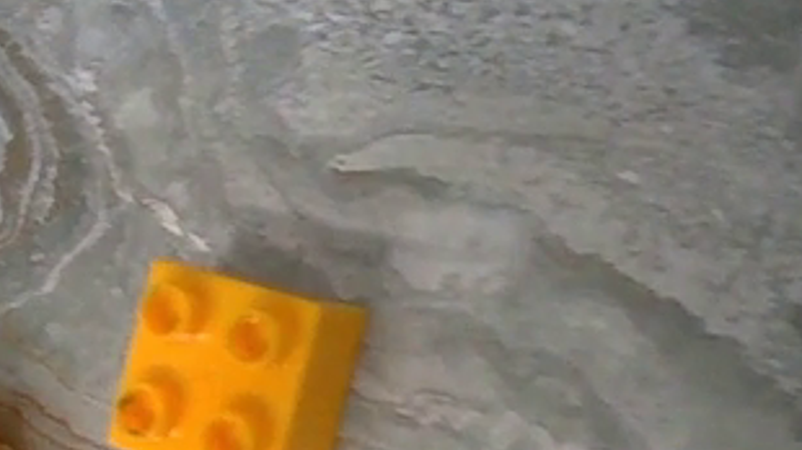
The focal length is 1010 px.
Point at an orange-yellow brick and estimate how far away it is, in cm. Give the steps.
Pixel: (239, 368)
Edges: (127, 357), (343, 410)
Span in pixels = √((343 − 127)² + (410 − 357)²) = 222 px
Physical span ≈ 3.6 cm
Distance = focal length × physical span / span in pixels = 1010 × 3.6 / 222 = 16.4 cm
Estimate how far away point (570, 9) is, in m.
0.166
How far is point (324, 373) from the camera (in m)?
0.161
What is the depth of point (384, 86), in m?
0.174
